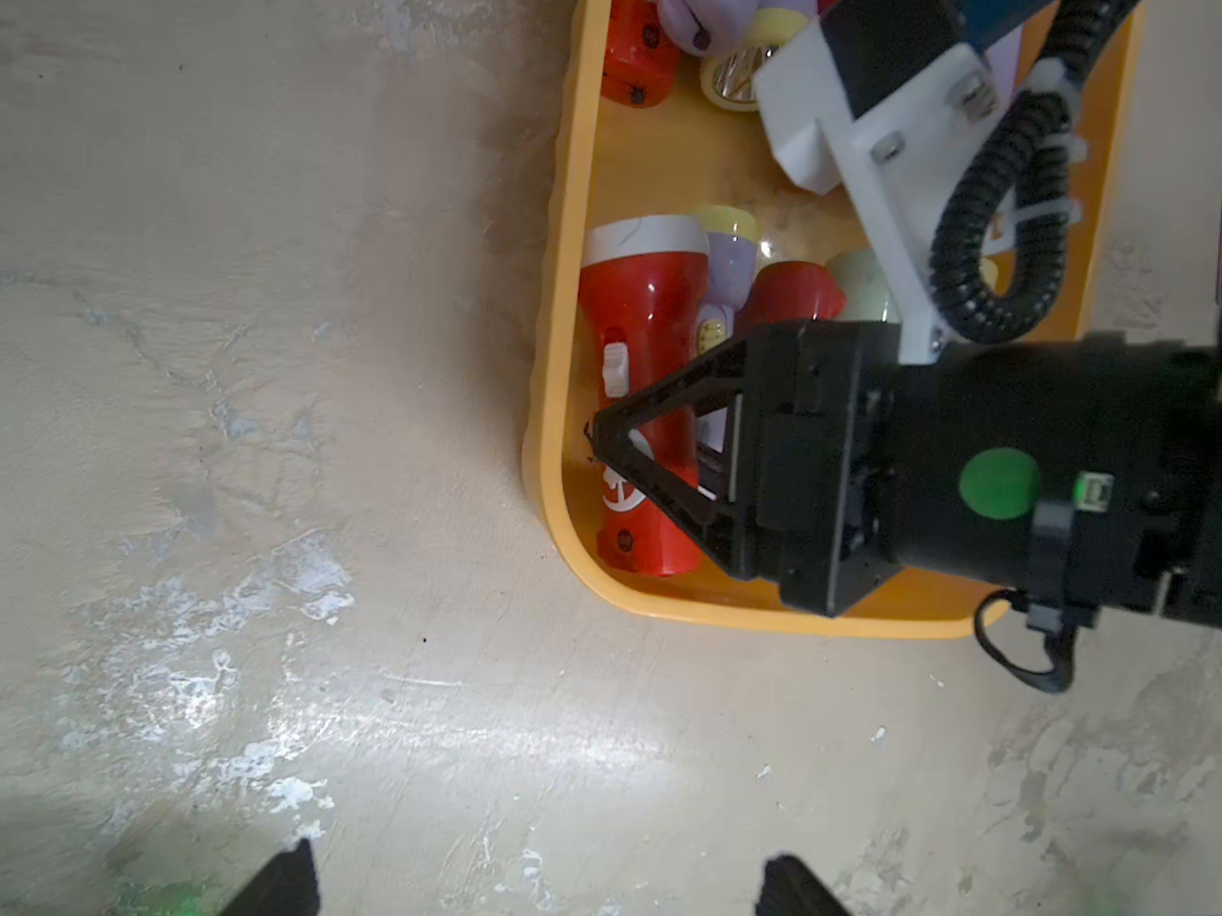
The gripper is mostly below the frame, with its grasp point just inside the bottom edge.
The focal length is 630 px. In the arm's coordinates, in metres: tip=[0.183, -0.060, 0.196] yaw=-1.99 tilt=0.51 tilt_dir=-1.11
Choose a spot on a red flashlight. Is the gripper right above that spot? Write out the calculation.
Red flashlight: at (644, 276)
Spot straight below the gripper: (400, 632)
Gap right in the picture ~ 0.083 m
Gap up in the picture ~ 0.129 m
Picture right, in the arm's axes = (cos(yaw), sin(yaw)) = (cos(-1.99), sin(-1.99)) = (-0.407, -0.913)
Picture up, in the arm's axes = (-sin(yaw), cos(yaw)) = (0.913, -0.407)
Move = gap right * picture right + gap up * picture up = 0.083 * (-0.407, -0.913) + 0.129 * (0.913, -0.407) = (0.084, -0.128) m
Target = tip + move = (0.183, -0.060) + (0.084, -0.128) = (0.267, -0.188) m
Length of the move = sqrt(0.084**2 + (-0.128)**2) = 0.153 m
Lined up (within 0.02 m)? 0.153 >= 0.02, so no
